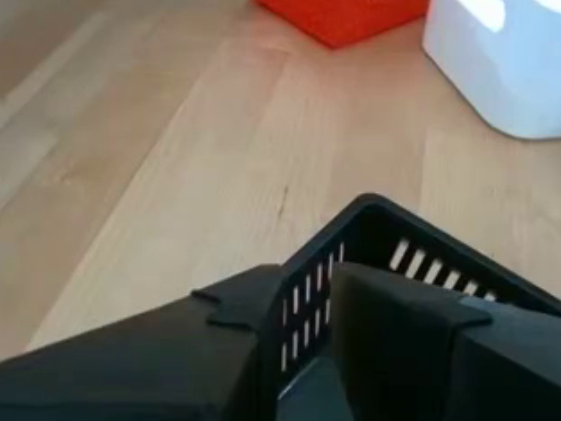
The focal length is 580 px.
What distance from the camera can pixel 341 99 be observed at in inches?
15.22

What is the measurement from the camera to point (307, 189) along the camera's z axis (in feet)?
1.017

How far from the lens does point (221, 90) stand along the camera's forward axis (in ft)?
1.221

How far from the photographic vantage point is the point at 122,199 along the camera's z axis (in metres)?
0.280

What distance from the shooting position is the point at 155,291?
0.243m

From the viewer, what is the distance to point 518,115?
1.214 feet

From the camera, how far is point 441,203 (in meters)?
0.319

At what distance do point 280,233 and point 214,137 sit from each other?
8.2 centimetres

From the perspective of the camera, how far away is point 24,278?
236mm

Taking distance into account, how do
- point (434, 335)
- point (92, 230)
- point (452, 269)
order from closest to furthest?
point (434, 335) < point (452, 269) < point (92, 230)

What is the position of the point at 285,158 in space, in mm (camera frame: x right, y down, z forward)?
(2, -29, 328)

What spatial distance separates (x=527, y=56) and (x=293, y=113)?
14.1 cm

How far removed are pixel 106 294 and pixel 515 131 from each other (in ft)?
0.911

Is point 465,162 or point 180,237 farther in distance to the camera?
point 465,162

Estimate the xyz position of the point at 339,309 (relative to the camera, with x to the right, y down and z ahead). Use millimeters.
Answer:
(10, 16, 97)

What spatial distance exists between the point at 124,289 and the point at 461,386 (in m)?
0.201

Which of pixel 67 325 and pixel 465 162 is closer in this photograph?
pixel 67 325

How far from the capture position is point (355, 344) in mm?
88

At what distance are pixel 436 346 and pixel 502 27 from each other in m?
0.328

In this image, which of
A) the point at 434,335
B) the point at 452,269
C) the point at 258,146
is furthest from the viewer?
the point at 258,146

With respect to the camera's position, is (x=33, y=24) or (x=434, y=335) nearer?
(x=434, y=335)

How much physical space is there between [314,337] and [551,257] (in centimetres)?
15.3

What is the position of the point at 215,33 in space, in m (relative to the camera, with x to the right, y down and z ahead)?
(-0.049, -0.134, 0.433)
